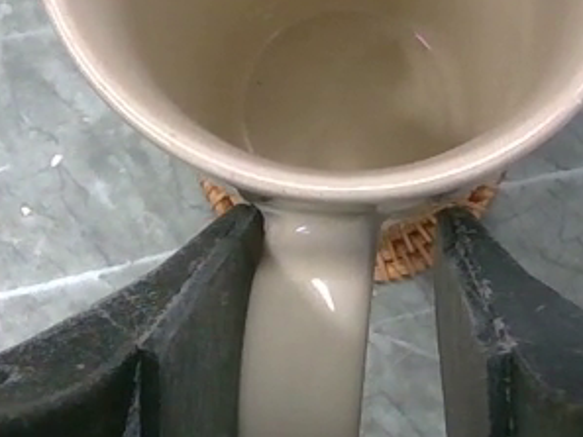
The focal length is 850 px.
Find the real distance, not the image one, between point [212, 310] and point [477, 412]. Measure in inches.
1.6
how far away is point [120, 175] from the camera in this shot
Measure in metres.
0.270
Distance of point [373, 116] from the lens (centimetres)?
20.6
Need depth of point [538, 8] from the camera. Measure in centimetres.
15.1
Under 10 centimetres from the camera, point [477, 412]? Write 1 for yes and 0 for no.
1
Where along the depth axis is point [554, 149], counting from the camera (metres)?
0.260
